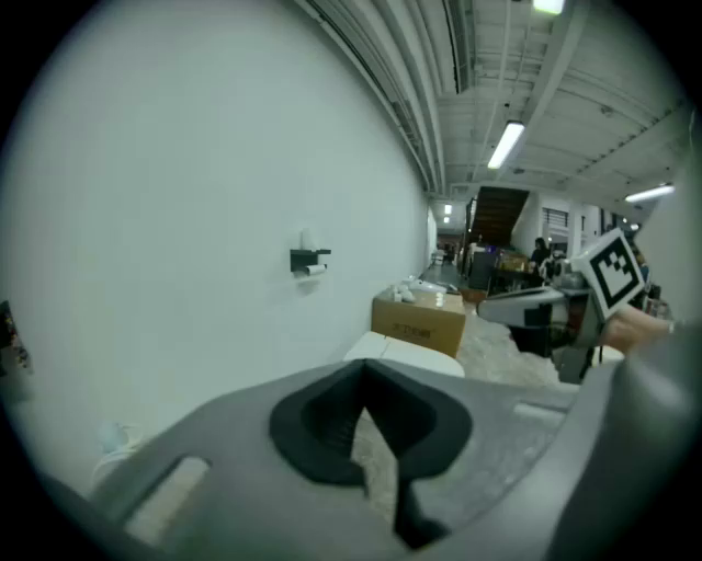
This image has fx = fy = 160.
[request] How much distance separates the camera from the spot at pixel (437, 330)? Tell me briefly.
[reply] Roughly 1.25 metres.
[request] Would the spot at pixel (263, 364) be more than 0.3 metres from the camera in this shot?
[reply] yes
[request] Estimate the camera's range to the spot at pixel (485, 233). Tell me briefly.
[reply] It's about 3.36 metres away.
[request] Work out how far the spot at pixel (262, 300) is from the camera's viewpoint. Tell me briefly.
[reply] Roughly 0.58 metres.
